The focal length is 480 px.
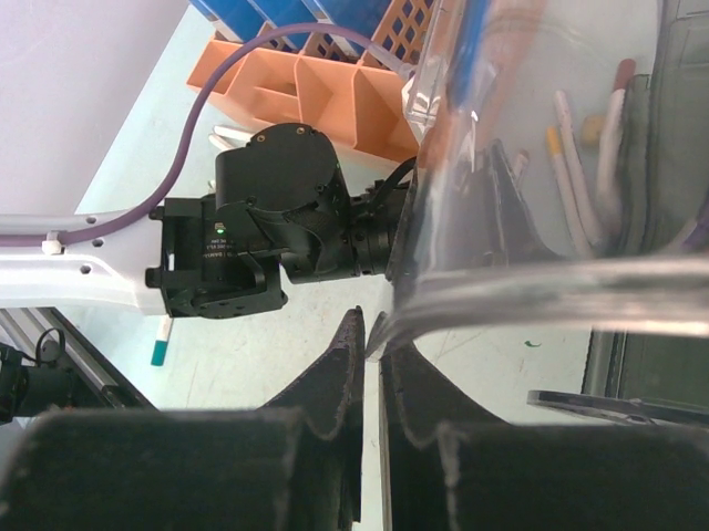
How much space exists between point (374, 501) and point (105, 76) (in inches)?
36.82

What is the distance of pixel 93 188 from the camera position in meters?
0.790

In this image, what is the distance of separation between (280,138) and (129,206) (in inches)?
21.24

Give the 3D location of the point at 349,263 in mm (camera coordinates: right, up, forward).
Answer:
(-3, 1, 304)

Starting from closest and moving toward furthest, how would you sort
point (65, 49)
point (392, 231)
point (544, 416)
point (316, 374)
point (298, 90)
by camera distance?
point (316, 374) < point (392, 231) < point (544, 416) < point (298, 90) < point (65, 49)

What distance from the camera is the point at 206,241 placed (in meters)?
0.303

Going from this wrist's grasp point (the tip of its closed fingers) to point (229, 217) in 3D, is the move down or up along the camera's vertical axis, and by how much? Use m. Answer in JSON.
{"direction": "up", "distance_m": 0.044}

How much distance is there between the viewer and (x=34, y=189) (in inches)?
32.32

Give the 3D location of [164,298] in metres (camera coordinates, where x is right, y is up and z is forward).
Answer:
(-0.119, -0.021, 0.306)

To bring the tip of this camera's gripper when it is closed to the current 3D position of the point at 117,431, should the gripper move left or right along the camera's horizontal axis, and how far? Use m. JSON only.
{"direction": "left", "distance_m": 0.022}

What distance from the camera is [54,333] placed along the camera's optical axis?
70.7 centimetres

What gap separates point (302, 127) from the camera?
0.881 ft

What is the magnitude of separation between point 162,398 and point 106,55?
60.7cm

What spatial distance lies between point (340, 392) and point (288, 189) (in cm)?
18.7

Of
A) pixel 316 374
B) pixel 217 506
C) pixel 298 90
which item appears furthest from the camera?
pixel 298 90

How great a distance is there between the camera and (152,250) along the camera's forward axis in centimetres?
30.5

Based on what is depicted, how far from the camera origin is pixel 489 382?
0.380m

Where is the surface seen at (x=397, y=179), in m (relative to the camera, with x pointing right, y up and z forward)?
(0.027, 0.054, 0.299)

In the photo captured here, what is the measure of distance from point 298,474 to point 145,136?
0.821 metres

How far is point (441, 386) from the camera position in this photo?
87mm

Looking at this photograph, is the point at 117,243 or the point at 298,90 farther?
the point at 298,90

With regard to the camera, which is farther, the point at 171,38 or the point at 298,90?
the point at 171,38

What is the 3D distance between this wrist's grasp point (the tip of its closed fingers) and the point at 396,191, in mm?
164

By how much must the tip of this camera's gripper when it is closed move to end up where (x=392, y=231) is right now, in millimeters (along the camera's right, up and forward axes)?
(18, 38, 146)

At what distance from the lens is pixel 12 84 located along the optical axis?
74.8 centimetres

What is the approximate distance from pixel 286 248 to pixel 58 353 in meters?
0.547

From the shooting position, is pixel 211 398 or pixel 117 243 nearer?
pixel 117 243
